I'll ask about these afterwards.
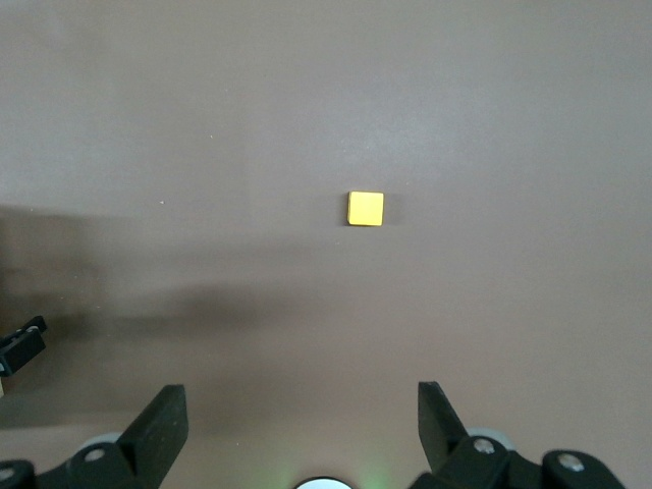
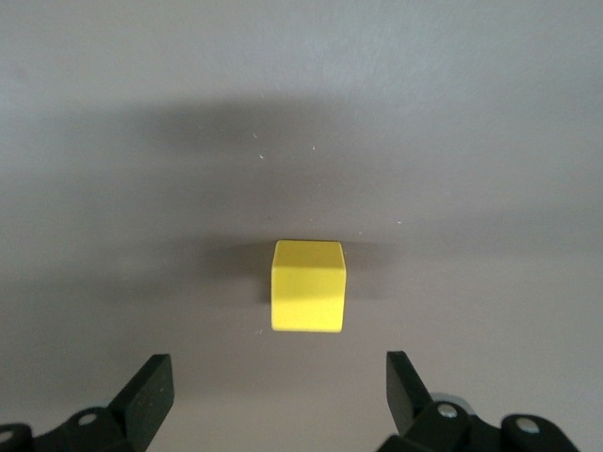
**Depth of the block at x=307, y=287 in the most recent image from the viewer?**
I'd say 252 mm.

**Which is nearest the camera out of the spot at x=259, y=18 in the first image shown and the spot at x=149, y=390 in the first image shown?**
The spot at x=259, y=18 in the first image shown, I think.

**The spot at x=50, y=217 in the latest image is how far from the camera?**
I'd say 288 mm.

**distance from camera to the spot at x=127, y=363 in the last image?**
334 mm.

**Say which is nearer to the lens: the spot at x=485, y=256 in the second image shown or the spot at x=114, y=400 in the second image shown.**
That would be the spot at x=114, y=400 in the second image shown.

